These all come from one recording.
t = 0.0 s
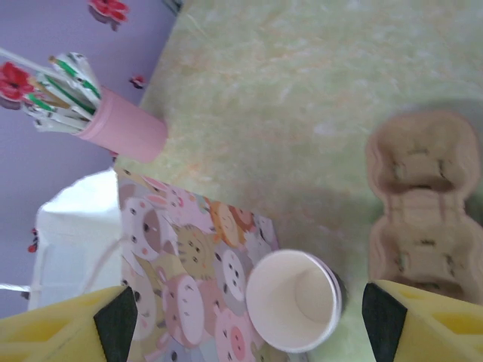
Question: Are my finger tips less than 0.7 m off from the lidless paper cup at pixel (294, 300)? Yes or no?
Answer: yes

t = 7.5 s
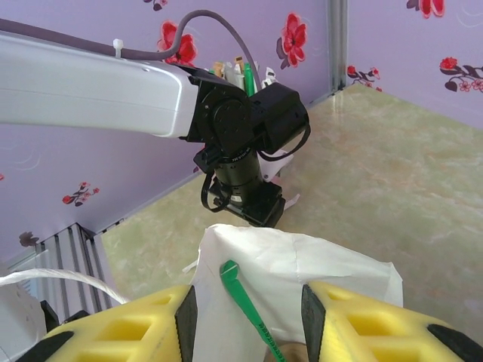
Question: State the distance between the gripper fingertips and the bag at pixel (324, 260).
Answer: 0.096 m

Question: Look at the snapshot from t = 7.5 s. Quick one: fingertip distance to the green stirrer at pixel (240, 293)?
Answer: 0.151 m

